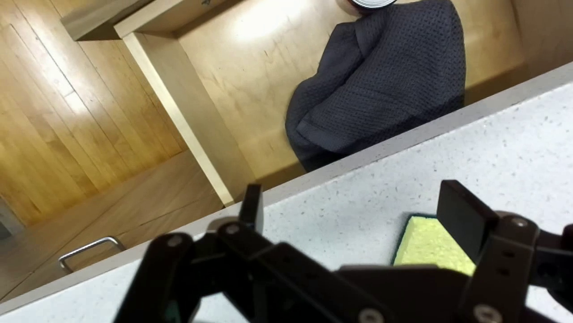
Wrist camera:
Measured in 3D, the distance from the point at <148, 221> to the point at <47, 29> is 40 inches.
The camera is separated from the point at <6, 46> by 47 inches.
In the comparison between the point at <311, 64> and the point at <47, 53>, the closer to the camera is the point at <311, 64>.
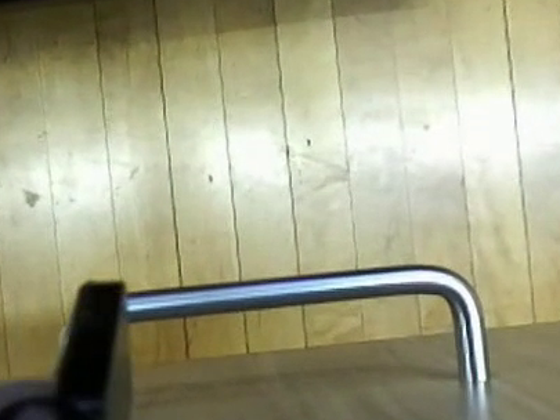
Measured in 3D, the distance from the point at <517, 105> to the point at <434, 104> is 3 inches.
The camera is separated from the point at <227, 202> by 38 inches.
